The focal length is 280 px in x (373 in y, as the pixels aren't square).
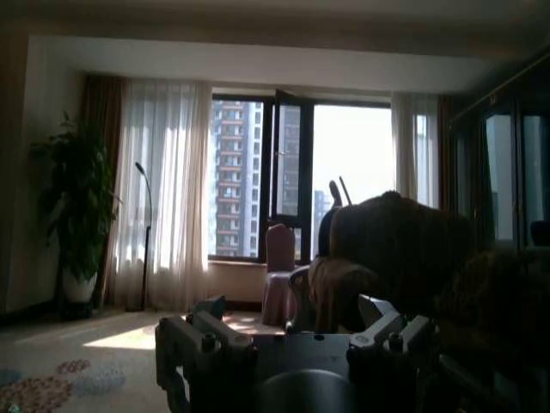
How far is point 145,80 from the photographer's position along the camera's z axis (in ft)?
12.987

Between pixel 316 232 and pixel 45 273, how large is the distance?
337.6 cm

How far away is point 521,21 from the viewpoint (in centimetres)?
276.7

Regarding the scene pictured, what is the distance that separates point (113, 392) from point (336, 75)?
3286mm

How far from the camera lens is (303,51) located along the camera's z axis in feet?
9.854

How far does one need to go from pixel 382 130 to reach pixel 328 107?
33.03 inches

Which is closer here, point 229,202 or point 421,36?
point 421,36

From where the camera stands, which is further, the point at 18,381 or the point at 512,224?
the point at 512,224

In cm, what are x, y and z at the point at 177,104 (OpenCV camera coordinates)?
(-141.0, -114.8, 396.7)

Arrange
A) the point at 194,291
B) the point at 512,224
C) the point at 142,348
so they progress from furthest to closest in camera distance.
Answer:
the point at 194,291
the point at 512,224
the point at 142,348

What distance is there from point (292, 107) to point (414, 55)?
1.720 m

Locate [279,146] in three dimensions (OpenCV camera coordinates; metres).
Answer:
(0.045, -0.717, 4.087)

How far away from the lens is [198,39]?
2.950 meters

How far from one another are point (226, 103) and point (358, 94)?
1.957m

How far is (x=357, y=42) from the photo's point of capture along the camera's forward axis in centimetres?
293.4

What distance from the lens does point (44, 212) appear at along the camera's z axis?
10.505 feet

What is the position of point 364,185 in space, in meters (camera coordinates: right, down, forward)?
(1.285, -0.293, 4.067)

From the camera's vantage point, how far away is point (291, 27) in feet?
9.687

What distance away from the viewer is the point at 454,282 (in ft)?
5.458

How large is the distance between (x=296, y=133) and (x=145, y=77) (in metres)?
2.229

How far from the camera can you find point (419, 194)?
3.857 meters

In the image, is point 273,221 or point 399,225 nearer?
point 399,225

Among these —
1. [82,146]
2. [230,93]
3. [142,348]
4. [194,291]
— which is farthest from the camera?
[230,93]
